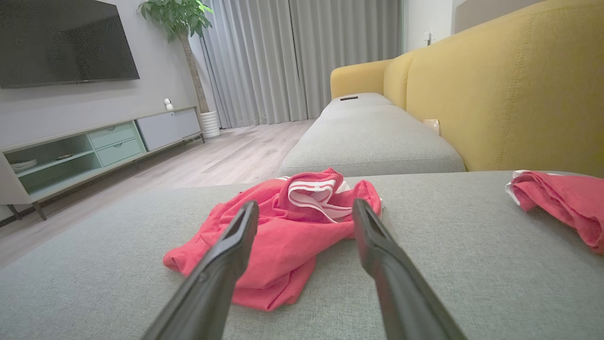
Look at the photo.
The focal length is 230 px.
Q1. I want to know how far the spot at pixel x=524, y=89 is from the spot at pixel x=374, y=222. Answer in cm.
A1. 63.2 centimetres.

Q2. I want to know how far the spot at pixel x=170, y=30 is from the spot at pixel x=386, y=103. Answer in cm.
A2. 297.3 centimetres.

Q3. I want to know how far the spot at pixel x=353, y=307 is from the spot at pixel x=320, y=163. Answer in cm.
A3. 54.3 centimetres.

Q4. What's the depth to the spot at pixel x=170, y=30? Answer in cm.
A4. 290.9 centimetres.

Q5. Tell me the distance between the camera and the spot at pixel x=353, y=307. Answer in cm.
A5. 21.0 centimetres.

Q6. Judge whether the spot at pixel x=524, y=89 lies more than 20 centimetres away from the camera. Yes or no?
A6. Yes.

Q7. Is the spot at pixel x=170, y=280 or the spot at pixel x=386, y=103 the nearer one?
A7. The spot at pixel x=170, y=280.

